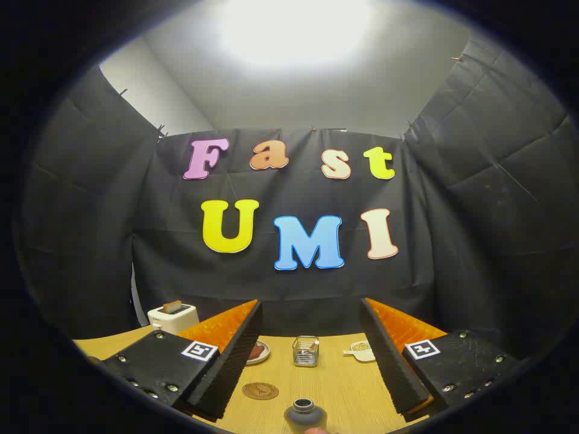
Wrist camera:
Prompt: How far off is the cup located at (306,351) from whoever took this picture?
Response: ~459 mm

Prompt: Work out how far the spot at (181,149) is from the cup located at (306,351).
Response: ~1537 mm

Prompt: Find the distance between the spot at (233,254) and the camera.
Response: ~943 mm

Prompt: is the camera less than 1500 mm away from the spot at (305,240)
Response: yes

Prompt: Give the depth of the spot at (278,167) relative to the camera.
Response: ~1101 mm

